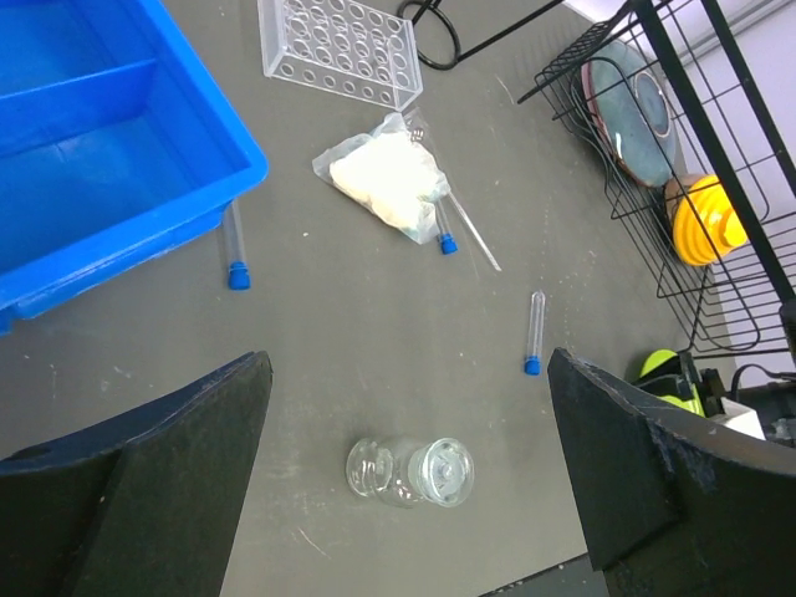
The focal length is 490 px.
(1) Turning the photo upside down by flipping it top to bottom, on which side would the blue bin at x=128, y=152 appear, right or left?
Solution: left
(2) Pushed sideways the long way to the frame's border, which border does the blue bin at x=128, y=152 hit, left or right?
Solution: right
